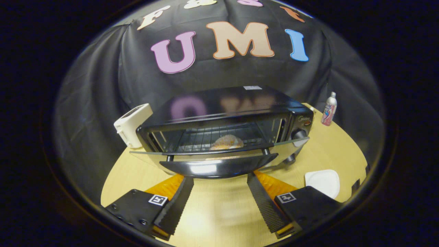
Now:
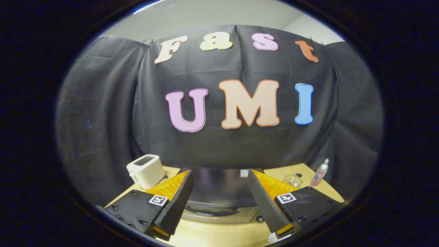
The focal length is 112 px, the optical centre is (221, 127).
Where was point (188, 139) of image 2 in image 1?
[178, 80]
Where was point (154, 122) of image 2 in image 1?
[141, 74]
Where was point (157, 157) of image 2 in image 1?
[146, 104]
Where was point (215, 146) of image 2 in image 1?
[209, 82]
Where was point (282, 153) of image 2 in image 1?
[282, 88]
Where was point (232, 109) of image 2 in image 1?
[222, 42]
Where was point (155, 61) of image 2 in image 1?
[137, 29]
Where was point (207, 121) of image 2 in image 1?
[197, 57]
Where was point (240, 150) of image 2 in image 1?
[237, 84]
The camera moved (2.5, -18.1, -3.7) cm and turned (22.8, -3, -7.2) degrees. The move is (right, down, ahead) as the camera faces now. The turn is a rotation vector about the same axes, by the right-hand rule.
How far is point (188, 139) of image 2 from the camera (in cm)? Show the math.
Same point in image 1: (178, 80)
Lens distortion: too large to triangulate
Depth by eye ~ 71.2 cm
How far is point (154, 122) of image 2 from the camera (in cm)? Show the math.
Same point in image 1: (141, 74)
Lens distortion: too large to triangulate
Depth by eye ~ 71.5 cm
